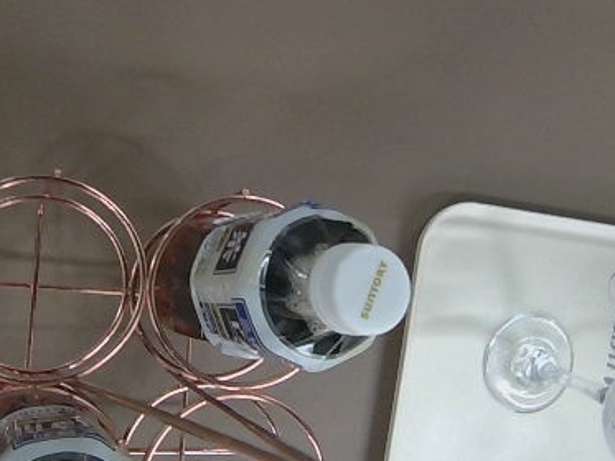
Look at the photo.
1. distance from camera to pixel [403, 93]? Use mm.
Looks like 503 millimetres.
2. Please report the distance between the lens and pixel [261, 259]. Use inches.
Roughly 11.4 inches.
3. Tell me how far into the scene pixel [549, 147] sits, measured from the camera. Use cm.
I'd estimate 54.0 centimetres.
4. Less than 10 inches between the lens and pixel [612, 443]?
No
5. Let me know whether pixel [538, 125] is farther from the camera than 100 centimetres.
No
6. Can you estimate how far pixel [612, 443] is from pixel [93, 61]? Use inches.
It's about 14.2 inches.
